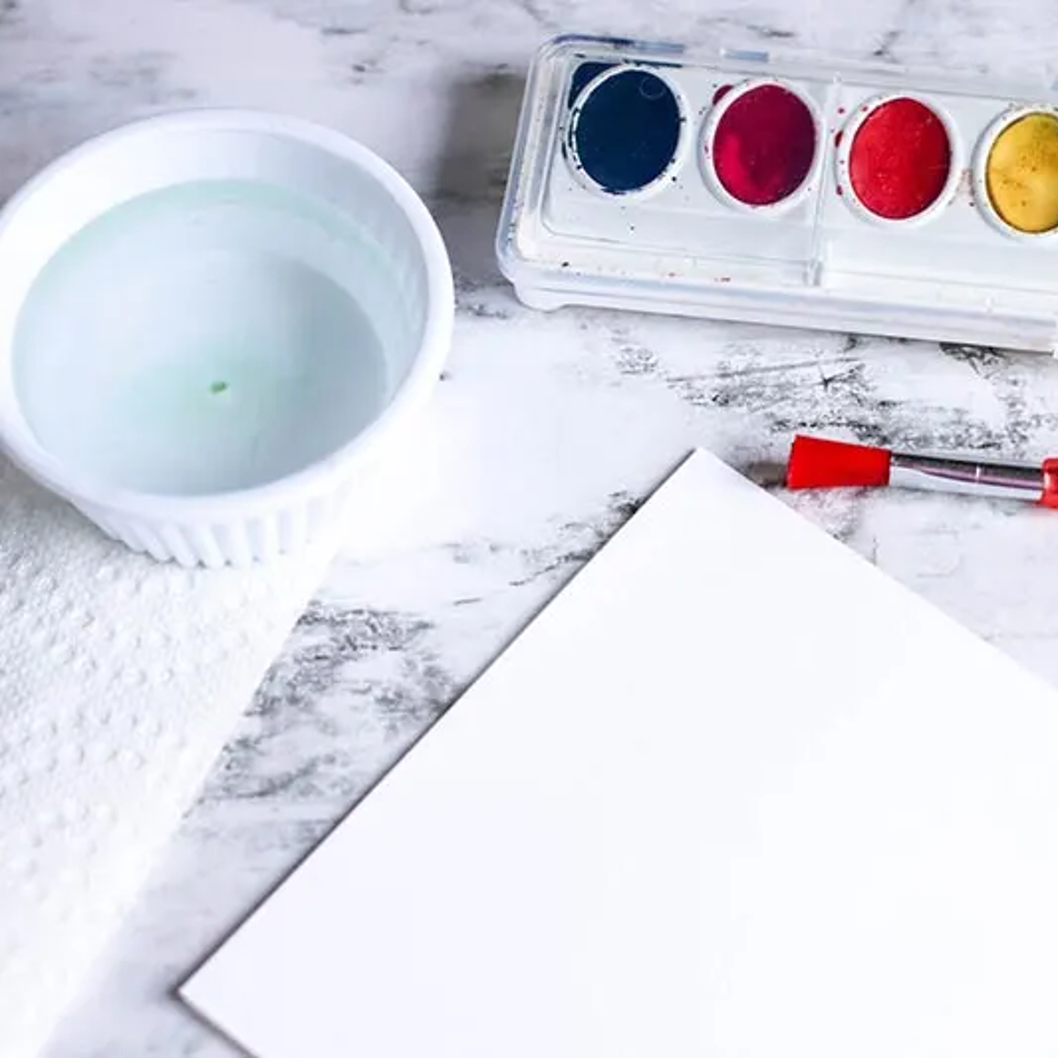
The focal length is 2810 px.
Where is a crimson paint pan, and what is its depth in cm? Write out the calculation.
Pixel: (761, 145)
Edges: (753, 209), (769, 80)
Size in pixels = sqrt((769 - 753)^2 + (209 - 80)^2) = 130 px
Physical size ≈ 2.5 cm
Depth = focal length * physical size / size in pixels = 2810 * 2.5 / 130 = 54.0 cm
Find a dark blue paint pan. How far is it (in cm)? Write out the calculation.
Pixel: (626, 130)
Edges: (626, 66), (628, 195)
Size in pixels = sqrt((628 - 626)^2 + (195 - 66)^2) = 129 px
Physical size ≈ 2.5 cm
Depth = focal length * physical size / size in pixels = 2810 * 2.5 / 129 = 54.5 cm
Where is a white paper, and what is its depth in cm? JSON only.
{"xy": [808, 852], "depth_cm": 49.5}
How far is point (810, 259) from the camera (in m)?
0.528
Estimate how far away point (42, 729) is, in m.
0.494
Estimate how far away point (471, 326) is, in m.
0.535
